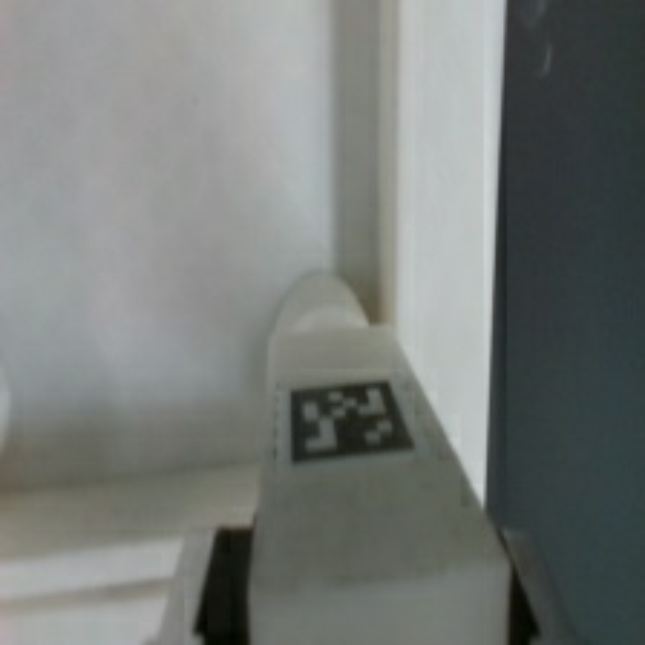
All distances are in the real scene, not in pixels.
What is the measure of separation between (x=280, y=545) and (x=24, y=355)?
11.9 cm

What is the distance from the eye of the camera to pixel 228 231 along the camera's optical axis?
0.143m

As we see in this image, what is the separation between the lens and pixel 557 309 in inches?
6.26

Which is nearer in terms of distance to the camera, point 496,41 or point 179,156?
point 496,41

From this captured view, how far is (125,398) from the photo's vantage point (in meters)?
0.147

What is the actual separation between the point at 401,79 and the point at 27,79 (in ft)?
0.351

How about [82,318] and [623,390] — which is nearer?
[82,318]

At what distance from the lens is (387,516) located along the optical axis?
6.6 cm

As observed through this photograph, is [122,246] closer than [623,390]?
Yes

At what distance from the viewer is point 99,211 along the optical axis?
138 mm

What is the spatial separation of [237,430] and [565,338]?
0.115 m

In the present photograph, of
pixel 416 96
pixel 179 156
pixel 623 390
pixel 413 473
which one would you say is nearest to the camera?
pixel 413 473

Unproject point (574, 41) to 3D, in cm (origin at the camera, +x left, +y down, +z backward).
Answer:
(-7.9, -5.0, -14.6)

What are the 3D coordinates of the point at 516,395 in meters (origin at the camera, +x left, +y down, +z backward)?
(-0.067, 0.016, -0.162)

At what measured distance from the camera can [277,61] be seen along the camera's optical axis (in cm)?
13.7

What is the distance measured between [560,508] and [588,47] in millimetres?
92

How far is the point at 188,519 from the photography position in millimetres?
134

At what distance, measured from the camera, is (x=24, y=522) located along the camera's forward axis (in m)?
0.137

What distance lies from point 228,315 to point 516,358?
10.0 cm

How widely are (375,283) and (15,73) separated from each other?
11.2 cm

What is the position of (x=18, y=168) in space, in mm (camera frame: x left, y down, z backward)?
(91, -25, -135)

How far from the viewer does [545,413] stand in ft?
0.539

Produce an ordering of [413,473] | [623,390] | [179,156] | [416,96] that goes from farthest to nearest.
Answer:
[623,390]
[179,156]
[416,96]
[413,473]
